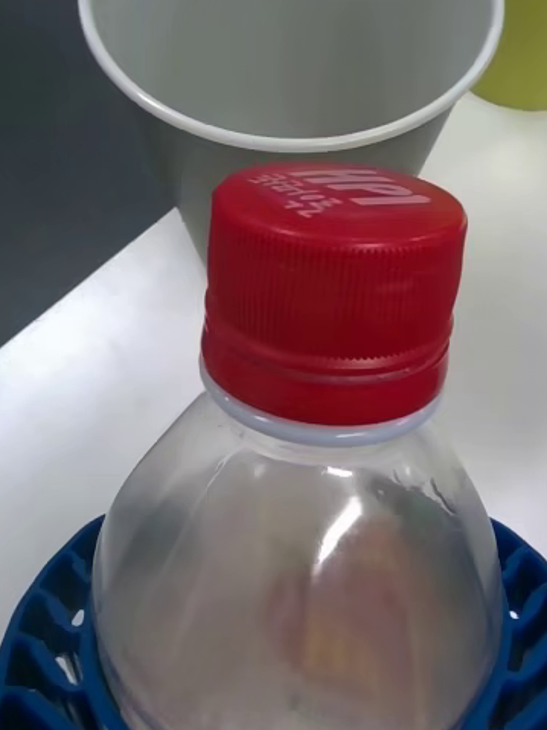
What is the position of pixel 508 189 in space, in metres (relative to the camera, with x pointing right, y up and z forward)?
(0.206, 0.154, 0.507)

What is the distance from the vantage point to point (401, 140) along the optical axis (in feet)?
0.85

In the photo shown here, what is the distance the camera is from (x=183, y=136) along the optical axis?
0.853 ft

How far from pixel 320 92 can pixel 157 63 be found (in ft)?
0.47

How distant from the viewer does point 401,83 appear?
0.40 meters

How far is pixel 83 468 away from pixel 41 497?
33 mm

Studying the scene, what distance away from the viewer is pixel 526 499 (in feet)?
1.39

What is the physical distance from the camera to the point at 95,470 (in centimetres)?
43.5

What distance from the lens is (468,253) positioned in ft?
1.60

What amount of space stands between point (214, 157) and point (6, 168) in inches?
56.69

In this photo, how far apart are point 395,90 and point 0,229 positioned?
125.8cm

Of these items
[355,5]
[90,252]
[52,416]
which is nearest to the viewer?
[355,5]

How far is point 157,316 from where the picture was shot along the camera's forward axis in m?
0.47

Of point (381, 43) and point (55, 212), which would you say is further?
point (55, 212)

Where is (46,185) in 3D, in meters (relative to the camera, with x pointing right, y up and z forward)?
(-0.557, 0.443, 1.465)

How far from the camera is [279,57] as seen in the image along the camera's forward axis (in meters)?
0.43

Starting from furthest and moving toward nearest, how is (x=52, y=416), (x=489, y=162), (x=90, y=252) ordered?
(x=90, y=252) → (x=489, y=162) → (x=52, y=416)

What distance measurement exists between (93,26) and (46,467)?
0.29m

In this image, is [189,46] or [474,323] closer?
[189,46]

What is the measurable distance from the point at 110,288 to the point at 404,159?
0.910 ft

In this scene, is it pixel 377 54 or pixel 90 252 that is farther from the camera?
pixel 90 252

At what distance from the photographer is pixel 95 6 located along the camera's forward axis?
0.938ft

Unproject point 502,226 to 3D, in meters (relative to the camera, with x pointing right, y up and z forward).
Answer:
(0.196, 0.119, 0.496)
